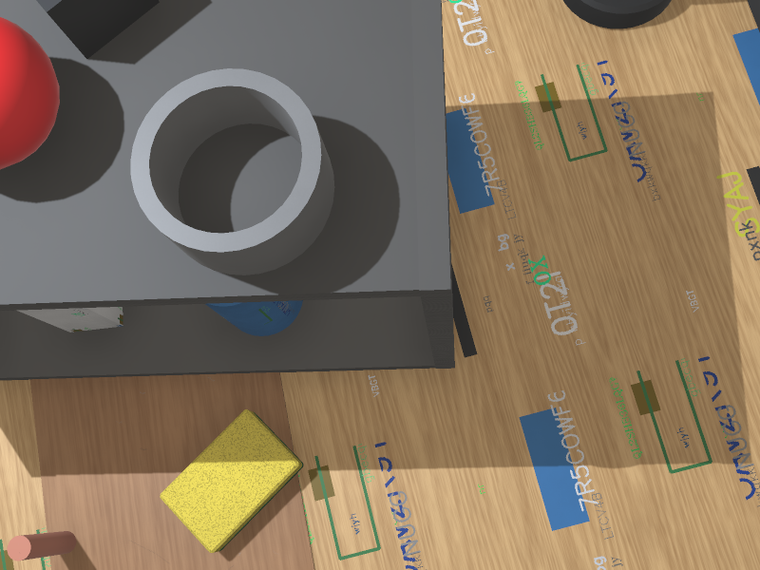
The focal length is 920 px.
Prompt: Is the cylinder located at x=41, y=545 in excess of 100cm from the lens? (Y/N)
Response: N

Prompt: At what distance from the camera does the surface at x=366, y=350 appear (cm)?
Response: 76.7

Prompt: Tell me how far it is between the sponge located at x=231, y=481 and the surface at x=464, y=203. (Unit: cm)
Response: 30.6

